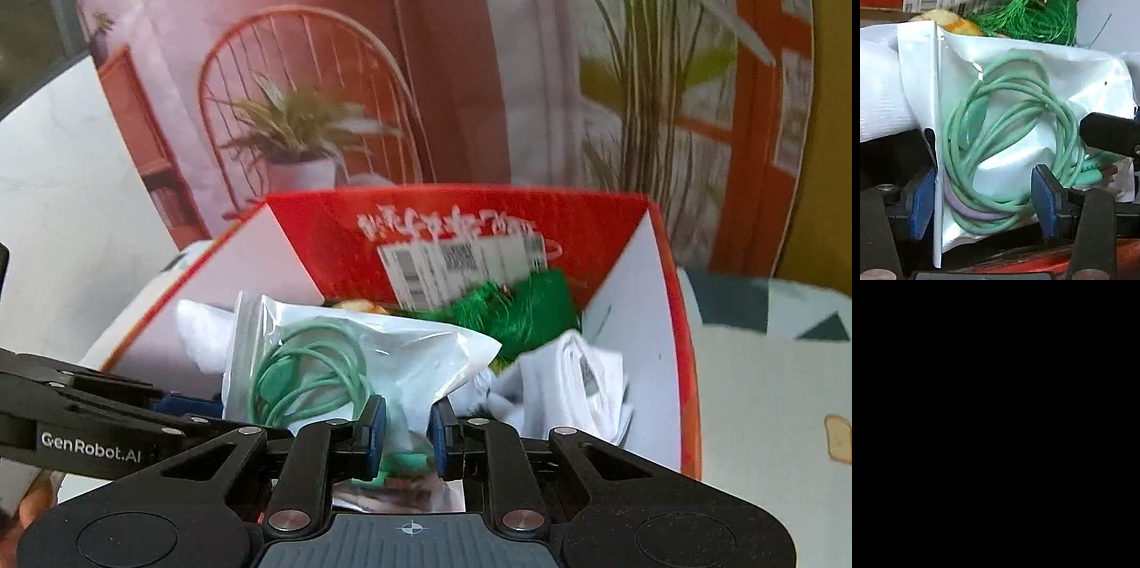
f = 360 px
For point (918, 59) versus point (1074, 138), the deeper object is point (1074, 138).
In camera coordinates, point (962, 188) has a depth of 142 millimeters.
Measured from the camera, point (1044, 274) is 68 millimeters away.
